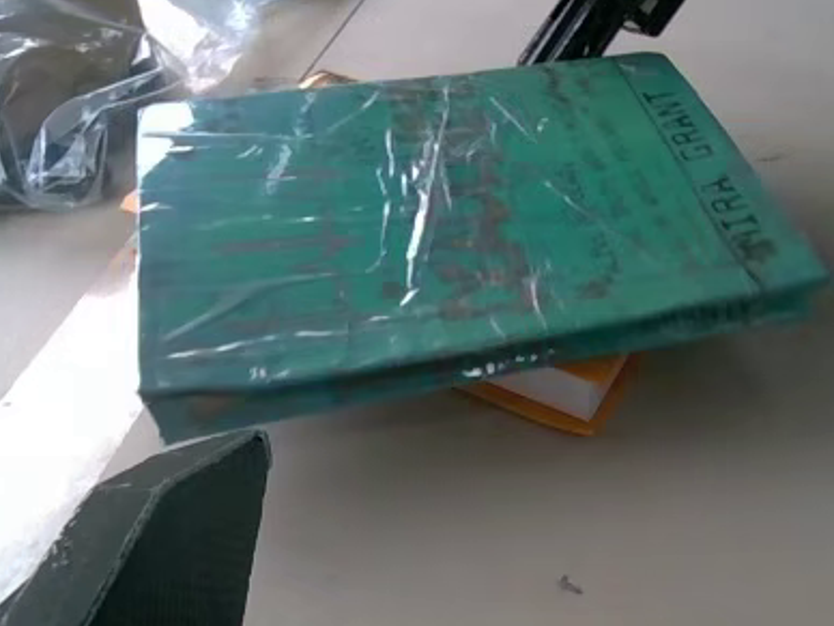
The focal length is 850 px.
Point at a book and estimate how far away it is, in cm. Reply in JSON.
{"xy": [441, 229], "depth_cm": 29.4}
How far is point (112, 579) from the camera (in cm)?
6.4
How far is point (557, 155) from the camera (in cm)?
32.3
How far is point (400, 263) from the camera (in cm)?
28.2
